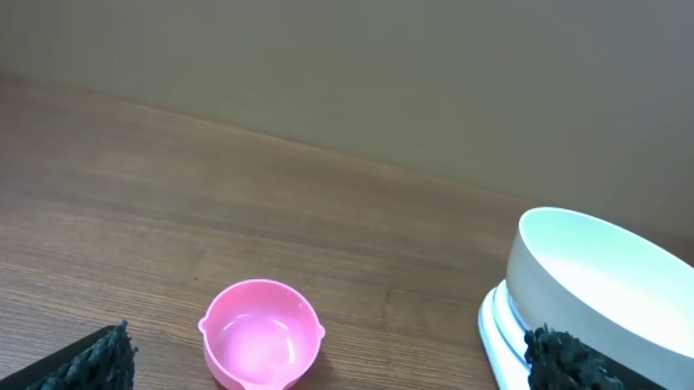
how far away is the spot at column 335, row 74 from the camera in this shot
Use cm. Approx. 57.6 cm.
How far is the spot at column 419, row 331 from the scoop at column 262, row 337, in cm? Approx. 13.3 cm.
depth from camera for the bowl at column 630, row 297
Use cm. Approx. 37.1 cm.
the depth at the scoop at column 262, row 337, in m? Approx. 0.296 m.
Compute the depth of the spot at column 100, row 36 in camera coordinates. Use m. Approx. 0.553 m.
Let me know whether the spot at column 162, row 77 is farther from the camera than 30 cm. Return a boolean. True
